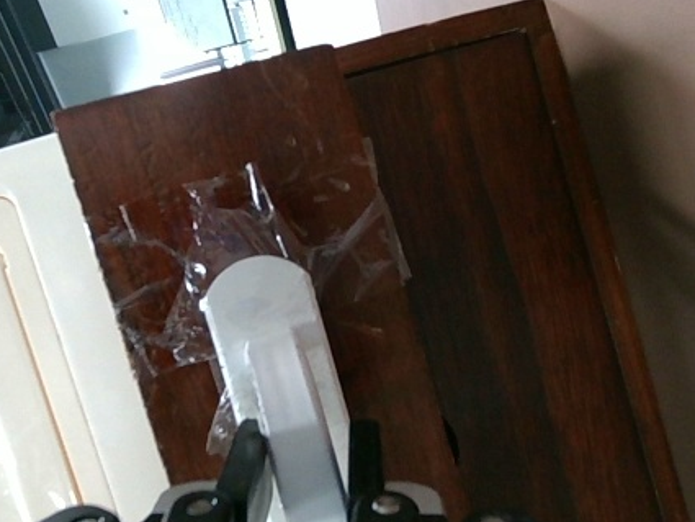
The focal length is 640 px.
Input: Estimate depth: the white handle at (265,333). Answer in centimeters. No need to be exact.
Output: 17
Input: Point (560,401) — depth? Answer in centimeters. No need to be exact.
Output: 30
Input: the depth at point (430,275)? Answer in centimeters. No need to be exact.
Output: 28
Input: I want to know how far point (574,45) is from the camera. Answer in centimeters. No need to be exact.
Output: 27
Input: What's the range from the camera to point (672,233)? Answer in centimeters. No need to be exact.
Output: 25
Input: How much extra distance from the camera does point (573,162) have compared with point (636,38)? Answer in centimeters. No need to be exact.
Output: 5
